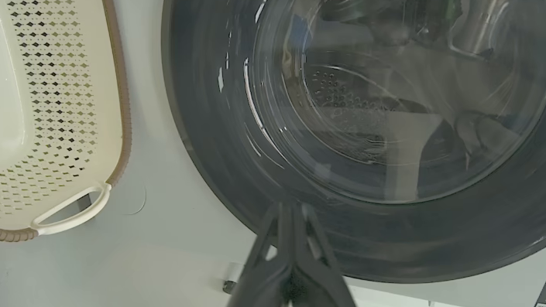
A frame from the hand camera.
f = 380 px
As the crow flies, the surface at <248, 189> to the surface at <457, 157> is 23.6cm.
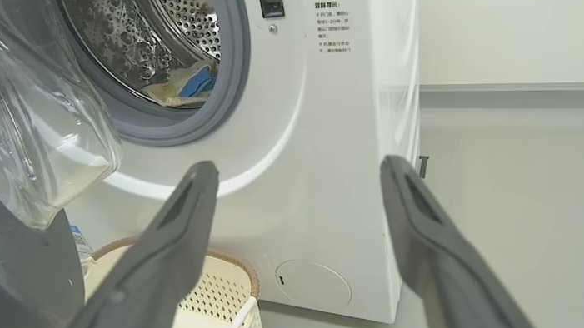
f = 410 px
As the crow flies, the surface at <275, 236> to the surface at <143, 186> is 20.0cm.
